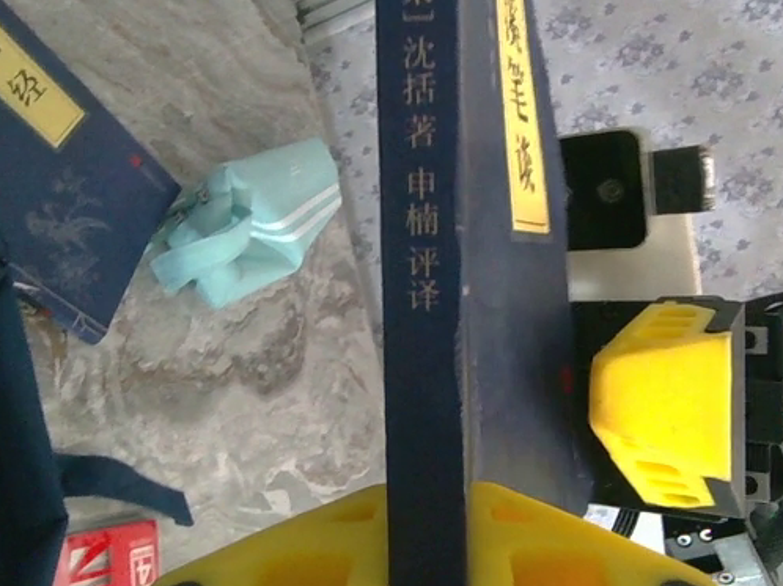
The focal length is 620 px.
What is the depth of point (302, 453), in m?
0.53
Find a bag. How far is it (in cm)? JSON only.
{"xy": [241, 234], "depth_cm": 40.9}
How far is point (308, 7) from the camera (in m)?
0.78
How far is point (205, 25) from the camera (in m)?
0.55
